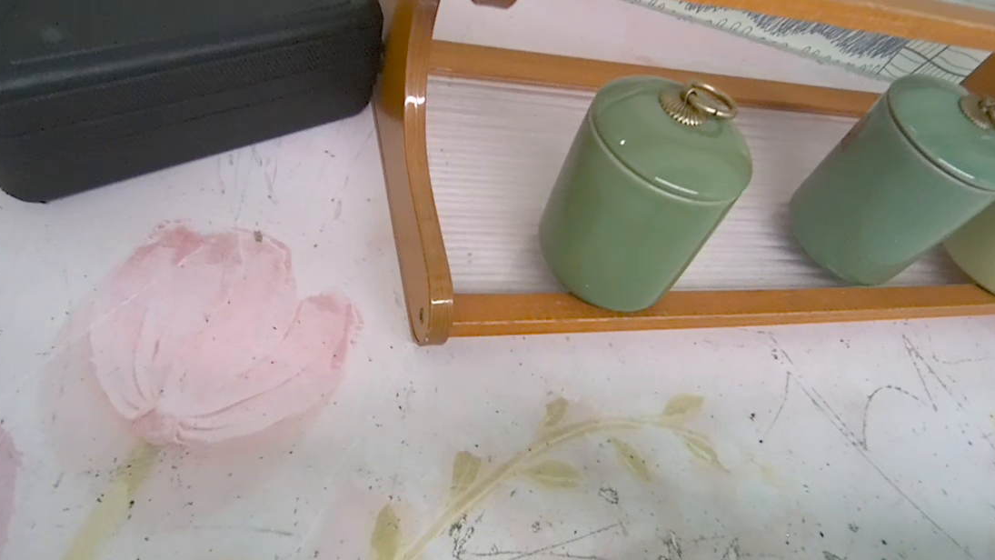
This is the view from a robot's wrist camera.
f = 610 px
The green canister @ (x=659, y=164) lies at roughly 24 cm from the camera.
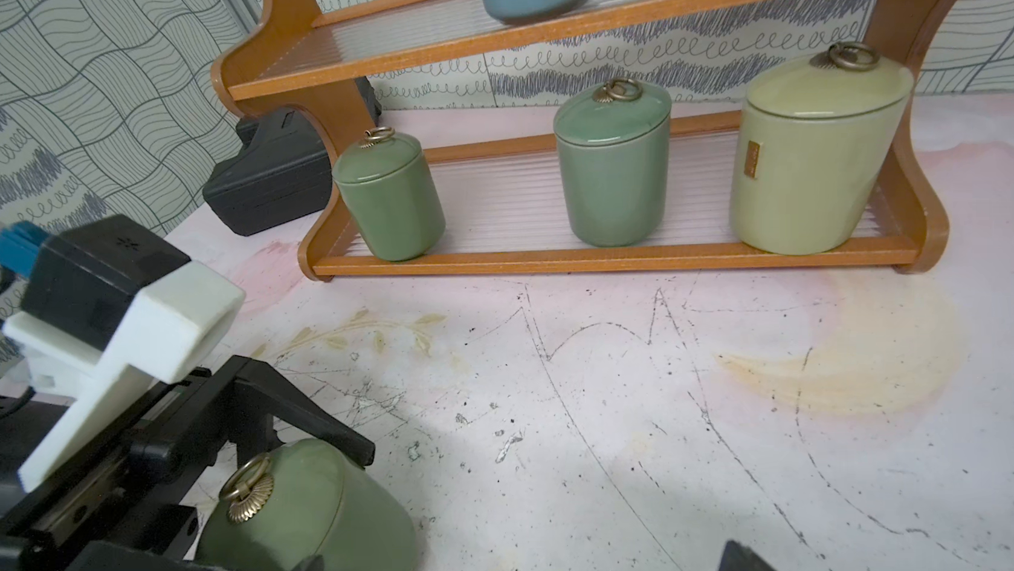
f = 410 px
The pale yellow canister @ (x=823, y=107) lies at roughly 21 cm from the camera.
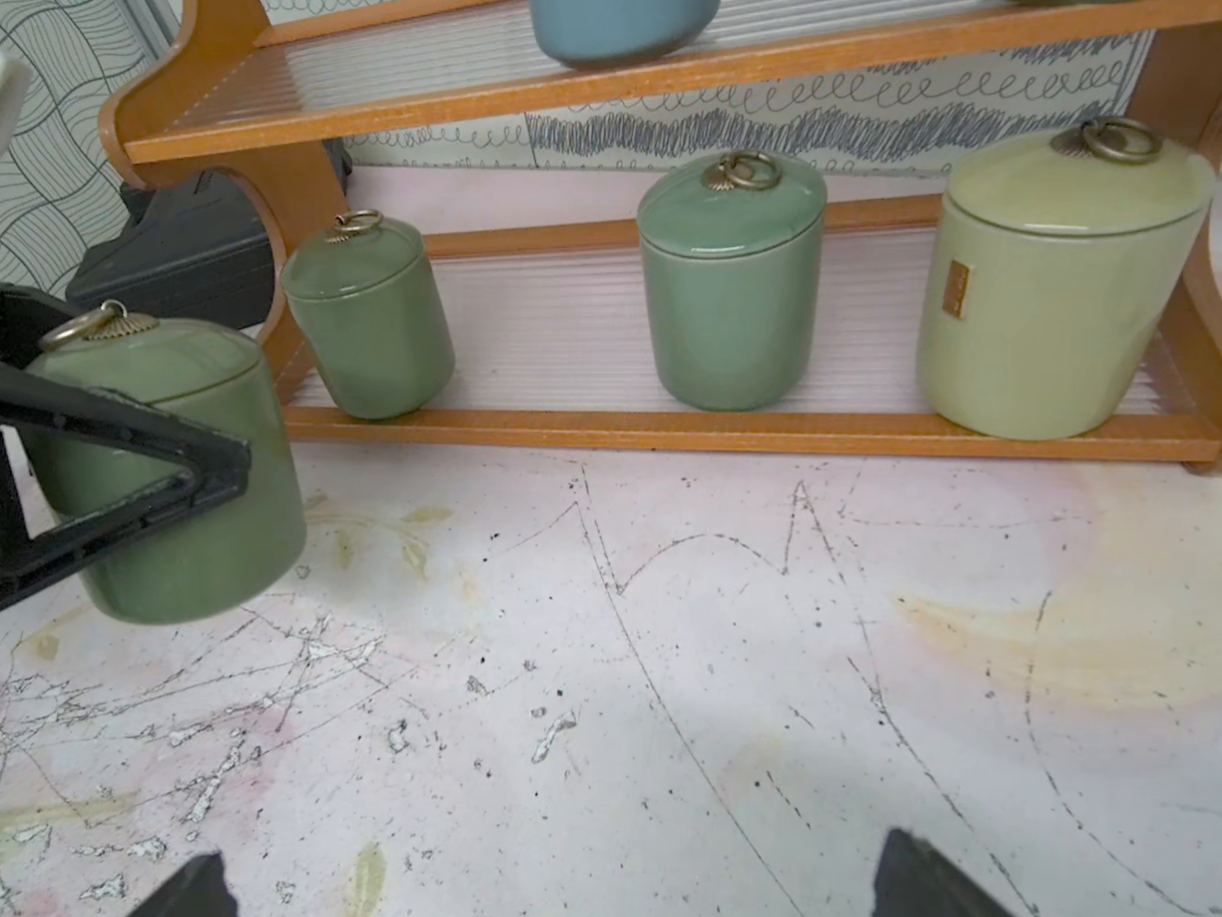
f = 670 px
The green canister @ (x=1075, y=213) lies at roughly 22 cm from the camera.
